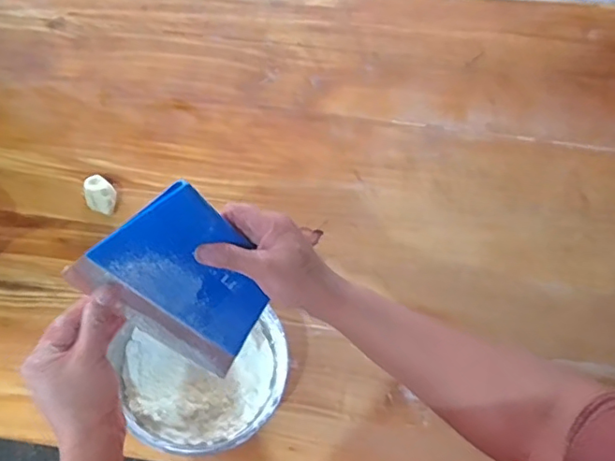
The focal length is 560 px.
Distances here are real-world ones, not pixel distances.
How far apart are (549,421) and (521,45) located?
2.266 ft

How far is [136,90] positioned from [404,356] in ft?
1.98

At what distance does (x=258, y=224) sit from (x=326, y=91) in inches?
16.75

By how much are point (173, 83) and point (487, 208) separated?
49.6cm

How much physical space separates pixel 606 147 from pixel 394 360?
0.56 metres

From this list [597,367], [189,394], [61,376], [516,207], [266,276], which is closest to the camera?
[61,376]

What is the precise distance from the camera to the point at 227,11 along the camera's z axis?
0.91m

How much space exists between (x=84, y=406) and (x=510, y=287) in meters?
0.56

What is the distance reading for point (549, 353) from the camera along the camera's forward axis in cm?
72.5

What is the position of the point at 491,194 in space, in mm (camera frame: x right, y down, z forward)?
(245, -48, 804)

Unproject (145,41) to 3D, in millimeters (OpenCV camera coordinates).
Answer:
(-263, -301, 878)

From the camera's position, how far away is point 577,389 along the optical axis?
43.2 centimetres

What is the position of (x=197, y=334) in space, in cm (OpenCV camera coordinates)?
(-10.6, 9.8, 51.1)

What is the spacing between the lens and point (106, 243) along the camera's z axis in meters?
0.43

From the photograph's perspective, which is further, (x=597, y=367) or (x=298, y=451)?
(x=597, y=367)

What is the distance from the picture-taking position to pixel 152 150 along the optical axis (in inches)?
31.39

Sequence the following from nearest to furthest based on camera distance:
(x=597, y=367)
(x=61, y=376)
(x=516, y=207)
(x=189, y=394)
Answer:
(x=61, y=376) → (x=189, y=394) → (x=597, y=367) → (x=516, y=207)

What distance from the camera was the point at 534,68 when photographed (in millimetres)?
920

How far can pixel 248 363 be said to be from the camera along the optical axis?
65.7cm

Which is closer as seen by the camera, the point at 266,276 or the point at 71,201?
the point at 266,276

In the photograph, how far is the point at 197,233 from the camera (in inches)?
18.46

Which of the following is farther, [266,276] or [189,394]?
[189,394]

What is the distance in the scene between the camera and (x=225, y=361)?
0.54 m
